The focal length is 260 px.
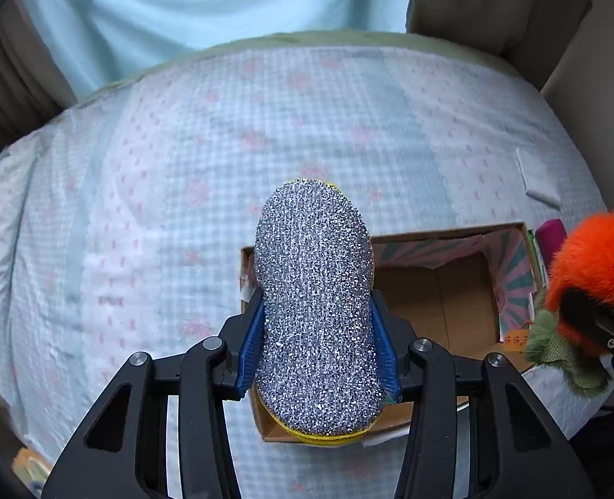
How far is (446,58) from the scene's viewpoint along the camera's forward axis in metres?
0.43

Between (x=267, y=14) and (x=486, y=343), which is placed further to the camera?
(x=267, y=14)

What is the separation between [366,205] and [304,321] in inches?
10.85

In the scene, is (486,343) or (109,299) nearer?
(486,343)

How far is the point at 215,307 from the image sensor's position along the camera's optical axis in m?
0.30

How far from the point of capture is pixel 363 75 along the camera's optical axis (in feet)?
1.34

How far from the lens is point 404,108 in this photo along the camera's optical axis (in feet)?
1.26

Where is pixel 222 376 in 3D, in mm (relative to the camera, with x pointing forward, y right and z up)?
(71, -27, -40)

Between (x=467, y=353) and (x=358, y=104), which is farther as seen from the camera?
(x=358, y=104)

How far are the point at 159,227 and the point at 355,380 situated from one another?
14.03 inches

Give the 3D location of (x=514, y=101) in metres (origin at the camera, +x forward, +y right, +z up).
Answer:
(0.399, 0.506, 0.352)

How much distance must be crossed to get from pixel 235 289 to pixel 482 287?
330mm

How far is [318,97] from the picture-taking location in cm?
39.3

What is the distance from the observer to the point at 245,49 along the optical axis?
0.44 m

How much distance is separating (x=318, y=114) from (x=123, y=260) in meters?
0.39

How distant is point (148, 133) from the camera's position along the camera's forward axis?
389 mm

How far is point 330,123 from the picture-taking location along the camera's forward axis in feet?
1.23

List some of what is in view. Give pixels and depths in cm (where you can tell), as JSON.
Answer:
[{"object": "open cardboard box", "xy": [441, 305], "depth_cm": 29.3}, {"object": "silver glittery scrub sponge", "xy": [314, 292], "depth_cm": 9.2}, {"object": "orange toy", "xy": [600, 275]}]
